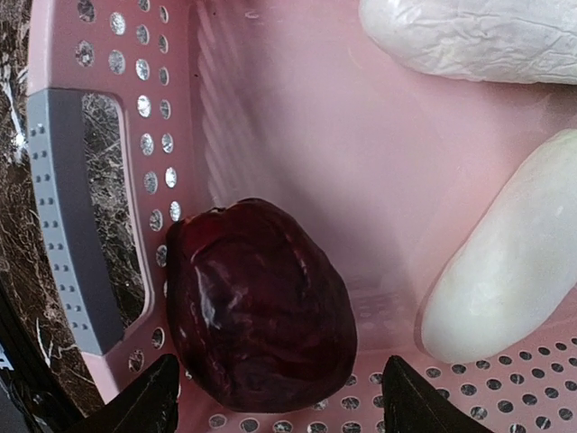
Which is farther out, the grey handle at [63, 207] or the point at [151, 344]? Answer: The point at [151, 344].
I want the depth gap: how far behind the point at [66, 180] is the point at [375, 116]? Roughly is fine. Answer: Around 6 centimeters.
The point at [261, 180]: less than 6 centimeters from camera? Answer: No.
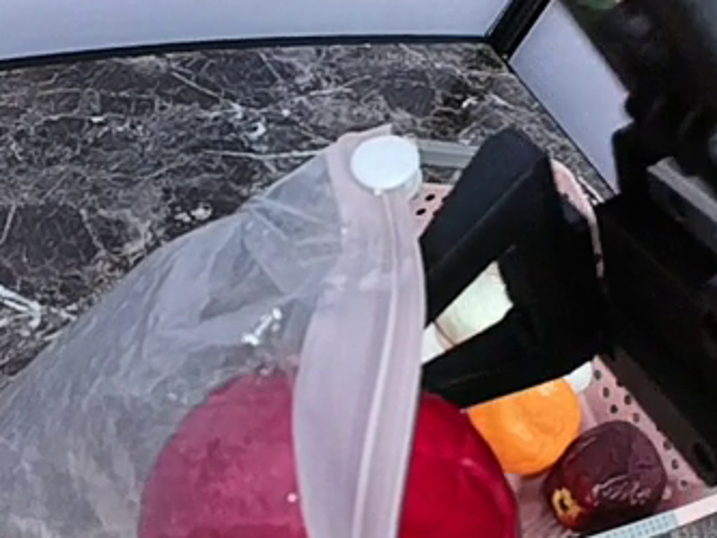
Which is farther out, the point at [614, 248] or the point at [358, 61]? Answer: The point at [358, 61].
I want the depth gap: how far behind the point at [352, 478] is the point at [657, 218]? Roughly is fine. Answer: Around 6 centimeters.
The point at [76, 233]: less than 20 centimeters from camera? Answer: No.
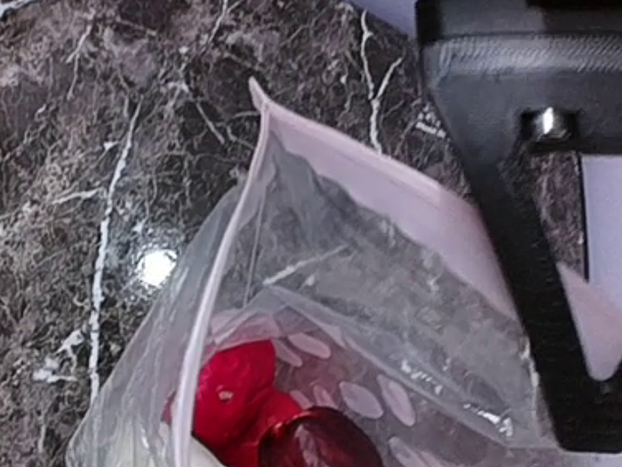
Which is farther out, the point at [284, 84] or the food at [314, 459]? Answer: The point at [284, 84].
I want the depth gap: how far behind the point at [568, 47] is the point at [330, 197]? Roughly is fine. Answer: Around 5 centimeters.
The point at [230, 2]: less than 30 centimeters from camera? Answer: No.
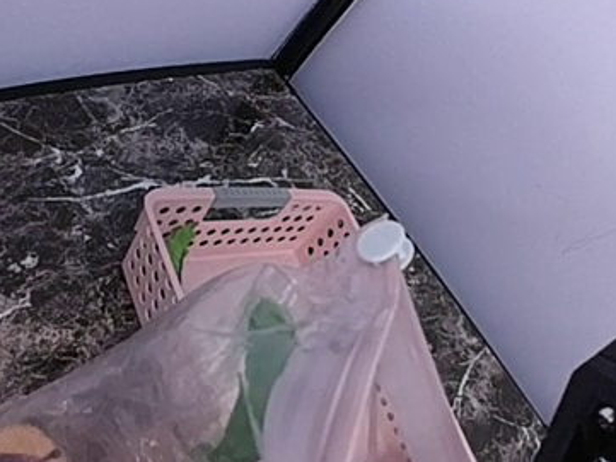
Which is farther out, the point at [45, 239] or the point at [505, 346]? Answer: The point at [505, 346].
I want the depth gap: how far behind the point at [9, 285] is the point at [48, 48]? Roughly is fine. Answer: Around 13 centimeters.
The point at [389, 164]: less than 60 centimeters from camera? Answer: No.
